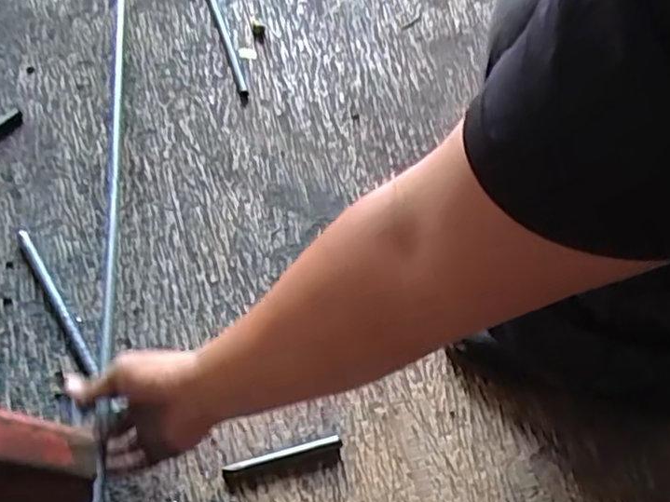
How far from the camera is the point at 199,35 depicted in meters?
0.920

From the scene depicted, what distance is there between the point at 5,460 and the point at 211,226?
0.604m

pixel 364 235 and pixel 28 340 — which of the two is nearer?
pixel 364 235

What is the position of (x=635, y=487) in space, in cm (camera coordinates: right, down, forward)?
(28.5, 22.5, 58.1)

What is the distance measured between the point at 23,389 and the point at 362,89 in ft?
1.822

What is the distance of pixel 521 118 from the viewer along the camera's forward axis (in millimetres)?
265

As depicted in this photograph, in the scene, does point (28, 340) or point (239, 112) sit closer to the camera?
point (28, 340)

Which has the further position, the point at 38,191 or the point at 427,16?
the point at 427,16

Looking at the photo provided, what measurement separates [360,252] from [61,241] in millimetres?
467

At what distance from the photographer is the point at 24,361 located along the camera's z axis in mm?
619

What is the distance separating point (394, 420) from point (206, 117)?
0.450 m

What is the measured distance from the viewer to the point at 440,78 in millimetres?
909

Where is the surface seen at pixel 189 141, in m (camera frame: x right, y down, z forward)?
(-0.176, -0.128, 0.807)

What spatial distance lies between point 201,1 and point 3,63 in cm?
27.6

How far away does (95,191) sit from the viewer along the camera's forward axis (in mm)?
762

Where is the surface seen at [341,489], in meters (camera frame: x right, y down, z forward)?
(0.006, 0.219, 0.563)

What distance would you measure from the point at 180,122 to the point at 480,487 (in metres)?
0.557

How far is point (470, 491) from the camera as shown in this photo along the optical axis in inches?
22.46

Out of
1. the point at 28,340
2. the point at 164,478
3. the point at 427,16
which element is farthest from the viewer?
the point at 427,16

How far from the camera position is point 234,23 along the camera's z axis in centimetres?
94.2

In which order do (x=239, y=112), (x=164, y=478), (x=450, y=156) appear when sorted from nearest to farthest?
(x=450, y=156) → (x=164, y=478) → (x=239, y=112)

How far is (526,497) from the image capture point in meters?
0.569

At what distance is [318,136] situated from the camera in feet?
2.703
